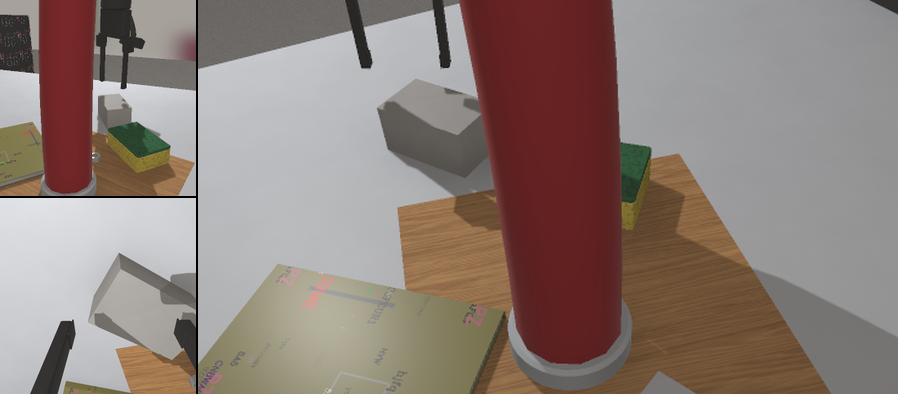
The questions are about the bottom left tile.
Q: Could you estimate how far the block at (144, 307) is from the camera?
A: Approximately 13.7 centimetres.
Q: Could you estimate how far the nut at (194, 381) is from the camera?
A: Approximately 24.1 centimetres.
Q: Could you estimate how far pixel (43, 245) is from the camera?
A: Approximately 17.1 centimetres.
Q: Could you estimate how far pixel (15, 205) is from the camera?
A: Approximately 15.5 centimetres.
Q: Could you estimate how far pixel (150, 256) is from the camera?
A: Approximately 16.6 centimetres.
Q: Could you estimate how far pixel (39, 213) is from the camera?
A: Approximately 15.7 centimetres.
